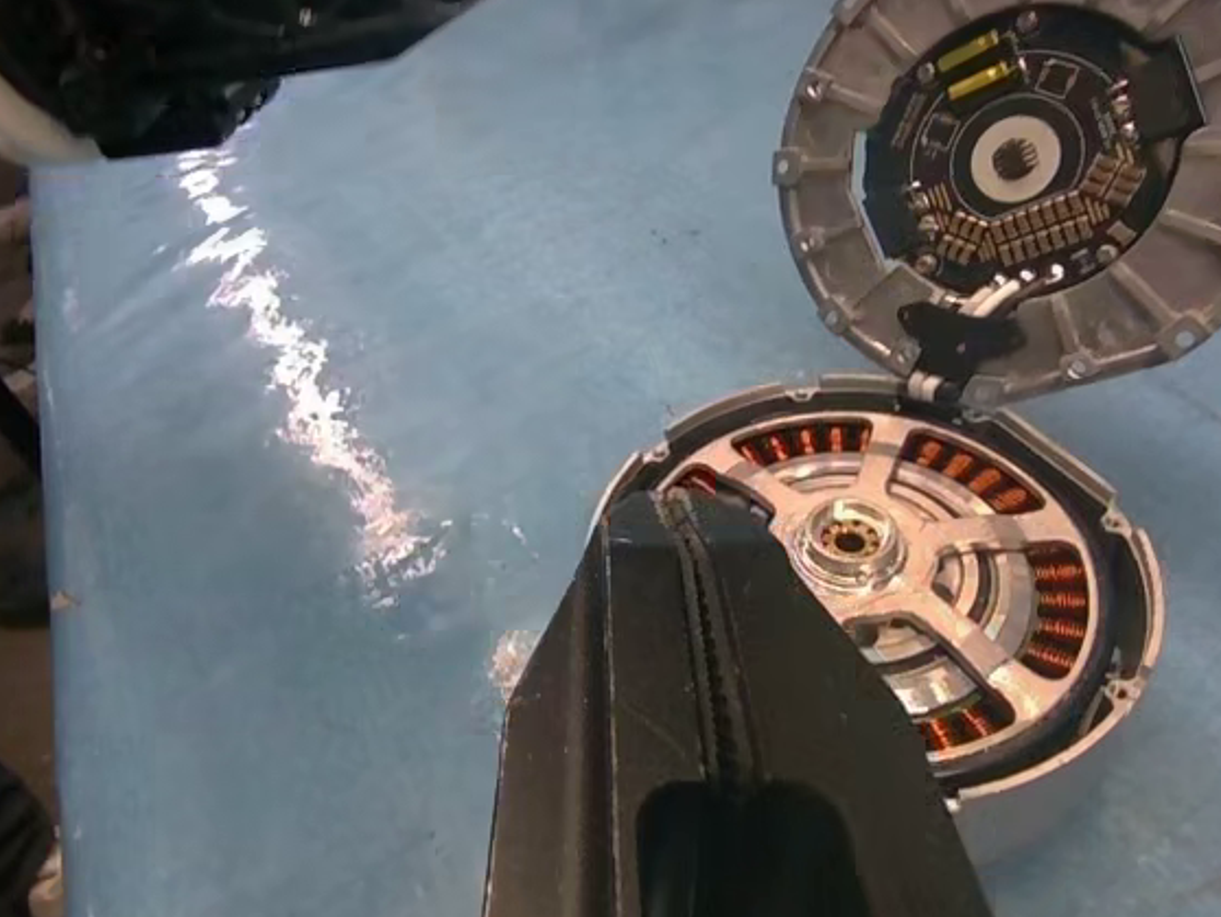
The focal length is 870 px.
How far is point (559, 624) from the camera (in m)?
0.076
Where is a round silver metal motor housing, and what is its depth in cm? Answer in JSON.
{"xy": [985, 572], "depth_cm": 14.8}
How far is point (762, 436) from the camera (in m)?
0.180
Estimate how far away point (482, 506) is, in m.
0.230
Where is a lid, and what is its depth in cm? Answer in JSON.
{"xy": [1025, 158], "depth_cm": 16.1}
